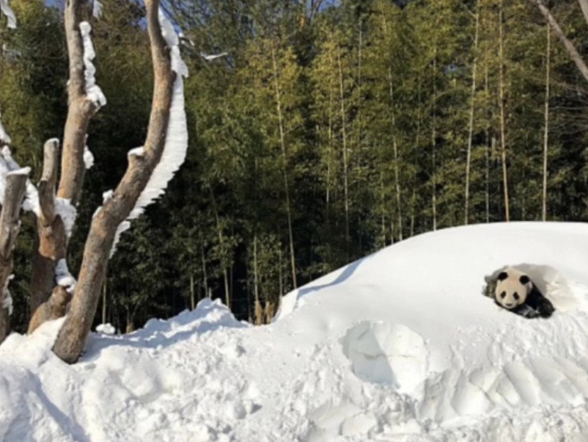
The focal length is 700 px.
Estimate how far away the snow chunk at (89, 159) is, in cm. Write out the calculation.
Edges: (87, 145), (88, 169)
Physical size ≈ 12.1 cm
Size in the image = √((88 − 87)² + (169 − 145)²) = 24 px
Depth = focal length × physical size / size in the image = 700 × 12.1 / 24 = 352.9 cm
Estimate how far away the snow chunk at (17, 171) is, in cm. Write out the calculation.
Edges: (8, 171), (30, 172)
Physical size ≈ 9.2 cm
Size in the image = √((30 − 8)² + (172 − 171)²) = 22 px
Depth = focal length × physical size / size in the image = 700 × 9.2 / 22 = 292.7 cm
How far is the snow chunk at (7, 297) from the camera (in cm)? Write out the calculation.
Edges: (9, 274), (7, 315)
Physical size ≈ 18.4 cm
Size in the image = √((9 − 7)² + (315 − 274)²) = 41 px
Depth = focal length × physical size / size in the image = 700 × 18.4 / 41 = 314.1 cm
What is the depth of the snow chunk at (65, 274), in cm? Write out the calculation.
Edges: (57, 263), (71, 293)
Physical size ≈ 15.9 cm
Size in the image = √((71 − 57)² + (293 − 263)²) = 33 px
Depth = focal length × physical size / size in the image = 700 × 15.9 / 33 = 337.3 cm
